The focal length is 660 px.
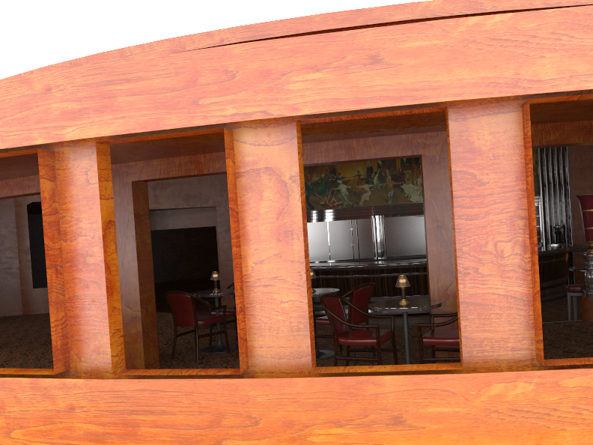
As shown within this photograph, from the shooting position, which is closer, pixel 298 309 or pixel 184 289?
pixel 298 309

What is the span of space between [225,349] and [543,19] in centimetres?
569

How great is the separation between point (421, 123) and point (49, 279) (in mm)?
3190

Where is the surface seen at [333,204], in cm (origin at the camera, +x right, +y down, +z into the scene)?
(87, -41, 1568)

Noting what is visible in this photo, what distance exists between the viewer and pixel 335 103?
367 centimetres

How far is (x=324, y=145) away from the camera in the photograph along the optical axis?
639 centimetres

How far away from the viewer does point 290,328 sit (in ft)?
12.9

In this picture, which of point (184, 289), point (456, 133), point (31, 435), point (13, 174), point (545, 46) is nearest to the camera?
point (545, 46)

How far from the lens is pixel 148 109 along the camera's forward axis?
3912 millimetres

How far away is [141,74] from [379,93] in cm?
140

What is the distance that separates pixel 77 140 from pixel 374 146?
295 centimetres

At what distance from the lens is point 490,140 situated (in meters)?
3.76

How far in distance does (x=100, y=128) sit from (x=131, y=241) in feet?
10.6

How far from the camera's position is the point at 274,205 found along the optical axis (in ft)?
13.0

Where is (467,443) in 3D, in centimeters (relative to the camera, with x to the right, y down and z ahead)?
(92, 119, 356)

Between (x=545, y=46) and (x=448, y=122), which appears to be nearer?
(x=545, y=46)

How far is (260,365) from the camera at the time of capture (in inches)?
157

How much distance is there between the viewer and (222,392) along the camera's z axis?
3.82m

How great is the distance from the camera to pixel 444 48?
3.57 m

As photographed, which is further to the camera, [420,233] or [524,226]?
[420,233]

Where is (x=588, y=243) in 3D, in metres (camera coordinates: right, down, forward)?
(3.75, 0.28, 8.54)

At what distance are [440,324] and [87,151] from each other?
3.08m

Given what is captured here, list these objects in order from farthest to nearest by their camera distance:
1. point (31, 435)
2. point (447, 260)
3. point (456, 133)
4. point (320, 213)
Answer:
point (320, 213) > point (447, 260) > point (31, 435) > point (456, 133)
